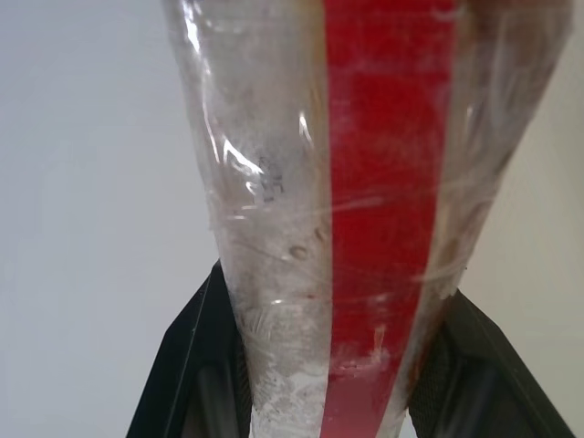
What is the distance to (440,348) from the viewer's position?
0.207ft

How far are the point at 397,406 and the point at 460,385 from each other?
0.64 inches

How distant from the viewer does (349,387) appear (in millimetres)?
68

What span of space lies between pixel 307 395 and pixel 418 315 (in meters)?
0.026

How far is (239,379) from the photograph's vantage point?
0.217 ft

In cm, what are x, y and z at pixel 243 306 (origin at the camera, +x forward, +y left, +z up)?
(6.8, 0.9, -1.6)

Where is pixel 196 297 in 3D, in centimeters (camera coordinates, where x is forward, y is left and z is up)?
(7.0, 1.9, -1.5)

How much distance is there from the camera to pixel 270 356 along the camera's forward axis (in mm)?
67

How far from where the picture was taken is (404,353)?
0.216ft

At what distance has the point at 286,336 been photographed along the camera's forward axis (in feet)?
0.212

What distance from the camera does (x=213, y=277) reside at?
7.4 centimetres

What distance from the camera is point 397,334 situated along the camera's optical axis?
64 mm

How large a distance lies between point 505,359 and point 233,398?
0.159 ft

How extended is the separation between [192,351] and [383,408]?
0.130 feet

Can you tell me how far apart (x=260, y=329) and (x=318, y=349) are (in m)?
0.011

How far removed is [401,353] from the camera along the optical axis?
2.58 inches

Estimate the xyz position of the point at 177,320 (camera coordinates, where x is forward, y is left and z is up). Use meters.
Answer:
(0.067, 0.021, -0.019)

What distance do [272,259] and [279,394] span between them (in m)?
0.028
